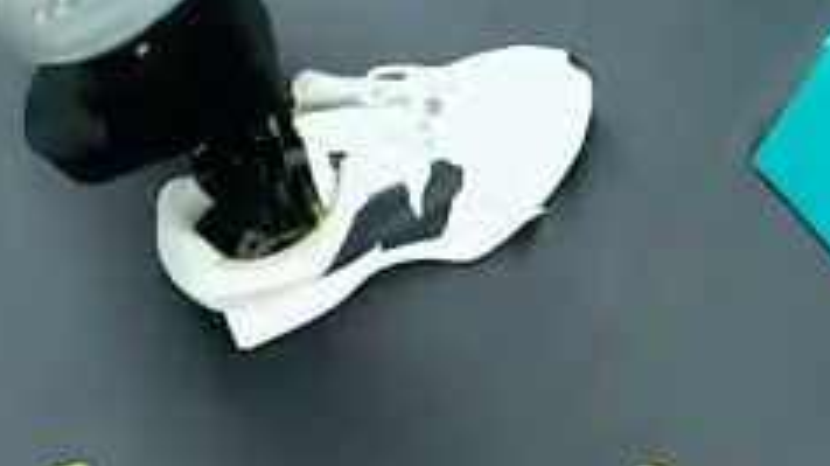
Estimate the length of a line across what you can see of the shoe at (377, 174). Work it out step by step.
Real size ≈ 11.6 cm
Opposite edges: (340, 79), (412, 262)
Size in pixels = √((412 - 340)² + (262 - 79)²) = 197 px
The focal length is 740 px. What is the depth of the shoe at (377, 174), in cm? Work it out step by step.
Distance from the camera = focal length × real size / size in pixels = 740 × 11.6 / 197 = 43.6 cm
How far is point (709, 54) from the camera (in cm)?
50.5
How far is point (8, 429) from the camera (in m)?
0.459
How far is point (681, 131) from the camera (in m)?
0.483
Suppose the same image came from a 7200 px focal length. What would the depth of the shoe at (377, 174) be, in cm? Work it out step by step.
Distance from the camera = focal length × real size / size in pixels = 7200 × 11.6 / 197 = 424.0 cm
